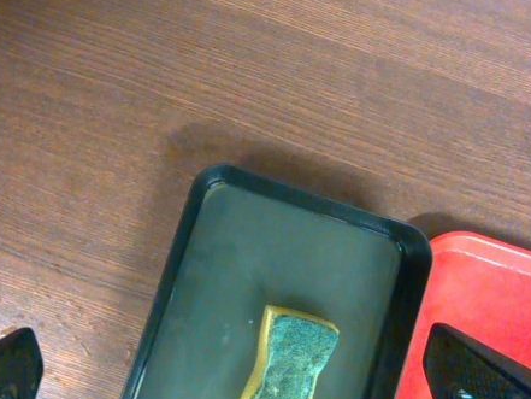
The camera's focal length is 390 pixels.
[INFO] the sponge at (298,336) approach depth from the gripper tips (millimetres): 151
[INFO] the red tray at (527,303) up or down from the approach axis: down
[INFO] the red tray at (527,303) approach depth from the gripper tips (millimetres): 191
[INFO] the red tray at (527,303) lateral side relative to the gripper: right
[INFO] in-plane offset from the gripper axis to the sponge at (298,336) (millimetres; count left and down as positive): [-47, 143]
